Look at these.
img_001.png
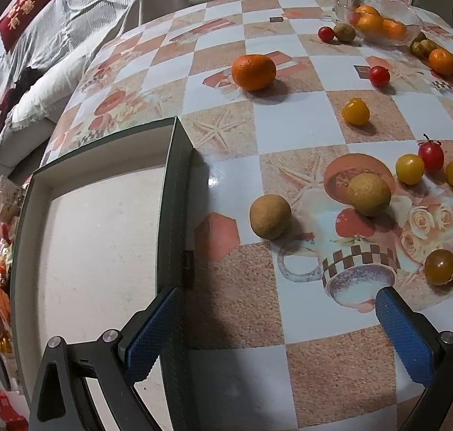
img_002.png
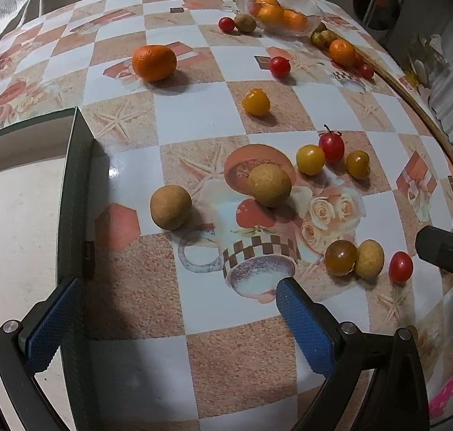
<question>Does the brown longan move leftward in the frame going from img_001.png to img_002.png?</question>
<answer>yes</answer>
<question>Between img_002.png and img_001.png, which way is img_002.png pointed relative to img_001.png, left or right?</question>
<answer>right</answer>
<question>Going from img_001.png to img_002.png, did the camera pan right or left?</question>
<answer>right</answer>
